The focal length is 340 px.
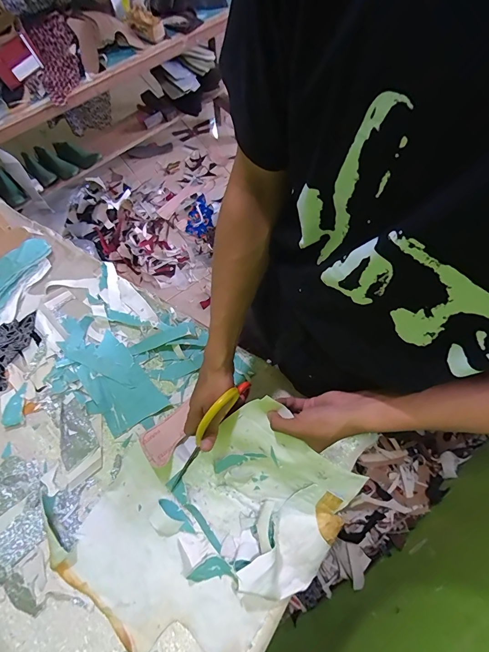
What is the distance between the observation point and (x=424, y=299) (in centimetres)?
28.5

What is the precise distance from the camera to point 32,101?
1.082 meters

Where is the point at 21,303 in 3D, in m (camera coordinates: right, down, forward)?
(-0.460, -0.046, 0.708)

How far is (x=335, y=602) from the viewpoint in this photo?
0.980 meters

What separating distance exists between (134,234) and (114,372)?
3.908 ft

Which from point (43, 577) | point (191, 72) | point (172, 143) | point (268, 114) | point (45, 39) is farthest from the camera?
point (172, 143)

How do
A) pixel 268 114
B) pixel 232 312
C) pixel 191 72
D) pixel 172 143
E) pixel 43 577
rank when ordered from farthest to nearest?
pixel 172 143
pixel 191 72
pixel 43 577
pixel 232 312
pixel 268 114

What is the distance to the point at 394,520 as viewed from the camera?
1.106 m

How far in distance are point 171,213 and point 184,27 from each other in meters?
0.720

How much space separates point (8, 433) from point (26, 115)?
1012 millimetres

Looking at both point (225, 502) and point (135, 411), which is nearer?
point (225, 502)

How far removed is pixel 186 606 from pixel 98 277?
0.610m

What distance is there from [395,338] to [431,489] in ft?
3.844

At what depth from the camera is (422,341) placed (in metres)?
0.314

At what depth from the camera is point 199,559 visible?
0.542 meters

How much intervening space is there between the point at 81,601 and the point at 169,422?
0.290 meters

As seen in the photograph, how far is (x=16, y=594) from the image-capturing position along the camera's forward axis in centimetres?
52.6

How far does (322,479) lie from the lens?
1.575 ft

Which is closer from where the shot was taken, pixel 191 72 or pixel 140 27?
pixel 140 27

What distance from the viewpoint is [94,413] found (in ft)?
2.062

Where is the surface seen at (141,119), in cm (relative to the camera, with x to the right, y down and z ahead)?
(-47.8, -95.9, 159.8)

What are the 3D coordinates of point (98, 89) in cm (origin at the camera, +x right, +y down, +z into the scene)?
(-49.6, -80.0, 116.3)

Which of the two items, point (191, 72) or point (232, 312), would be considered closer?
point (232, 312)
